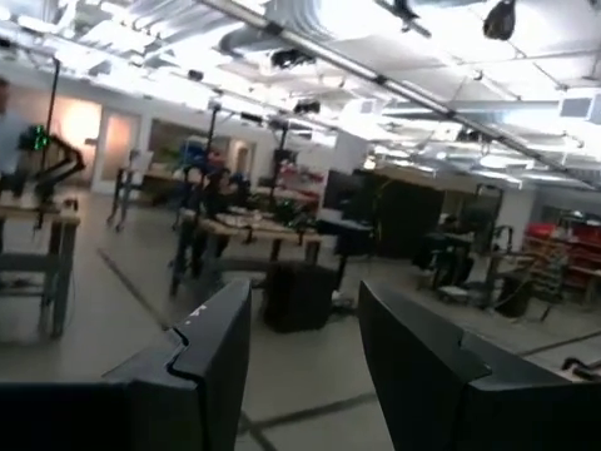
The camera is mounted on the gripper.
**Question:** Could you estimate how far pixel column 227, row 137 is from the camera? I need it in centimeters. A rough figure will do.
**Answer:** 537 centimeters

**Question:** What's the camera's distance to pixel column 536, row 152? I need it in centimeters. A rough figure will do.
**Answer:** 590 centimeters

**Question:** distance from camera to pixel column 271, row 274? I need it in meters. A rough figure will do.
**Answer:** 3.79 meters

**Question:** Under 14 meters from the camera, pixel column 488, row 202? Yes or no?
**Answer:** yes

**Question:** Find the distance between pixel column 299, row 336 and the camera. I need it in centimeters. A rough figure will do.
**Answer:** 364 centimeters

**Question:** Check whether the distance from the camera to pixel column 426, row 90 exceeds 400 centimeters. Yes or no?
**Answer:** yes

